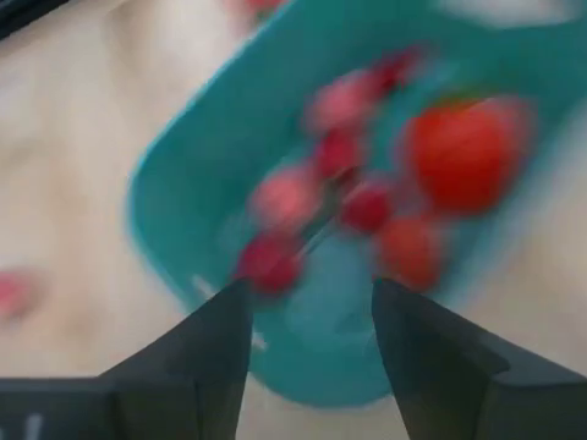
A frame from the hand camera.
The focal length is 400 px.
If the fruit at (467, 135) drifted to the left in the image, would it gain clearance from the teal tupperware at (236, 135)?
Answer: no
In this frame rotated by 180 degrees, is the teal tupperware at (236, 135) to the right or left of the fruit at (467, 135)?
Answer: right
